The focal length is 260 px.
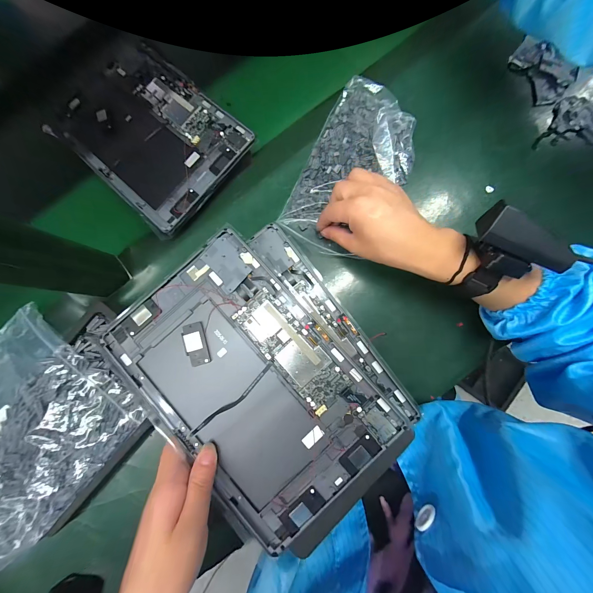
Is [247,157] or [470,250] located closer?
[470,250]

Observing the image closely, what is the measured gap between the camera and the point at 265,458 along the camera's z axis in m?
0.240

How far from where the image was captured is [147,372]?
246mm

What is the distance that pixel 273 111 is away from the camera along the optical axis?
0.362 m

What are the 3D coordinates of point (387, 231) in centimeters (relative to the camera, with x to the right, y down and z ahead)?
(8.5, -6.1, 24.2)

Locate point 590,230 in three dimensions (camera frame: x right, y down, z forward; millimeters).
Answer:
(362, -81, 317)

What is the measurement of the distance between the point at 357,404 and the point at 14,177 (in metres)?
0.690

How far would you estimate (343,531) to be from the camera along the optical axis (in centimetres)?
23.1

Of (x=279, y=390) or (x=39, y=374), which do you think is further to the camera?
(x=39, y=374)

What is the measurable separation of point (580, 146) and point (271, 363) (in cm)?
46.5

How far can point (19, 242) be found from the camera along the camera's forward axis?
0.224m

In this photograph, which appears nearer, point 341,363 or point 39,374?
point 341,363

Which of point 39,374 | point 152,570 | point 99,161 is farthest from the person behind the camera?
point 99,161

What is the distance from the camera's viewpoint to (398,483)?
9.86 inches

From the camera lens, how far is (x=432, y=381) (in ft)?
1.031

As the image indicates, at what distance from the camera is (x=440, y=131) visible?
341mm

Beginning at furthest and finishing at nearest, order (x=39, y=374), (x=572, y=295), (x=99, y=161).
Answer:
(x=99, y=161)
(x=39, y=374)
(x=572, y=295)

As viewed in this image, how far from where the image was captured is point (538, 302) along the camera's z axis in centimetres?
23.6

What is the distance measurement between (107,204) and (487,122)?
0.530 metres

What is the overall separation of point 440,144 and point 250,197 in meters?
0.260

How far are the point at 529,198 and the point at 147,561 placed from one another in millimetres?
525

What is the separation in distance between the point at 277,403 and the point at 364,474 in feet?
0.330

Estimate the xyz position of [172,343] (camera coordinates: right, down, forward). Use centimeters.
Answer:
(-11.8, 4.5, 24.6)
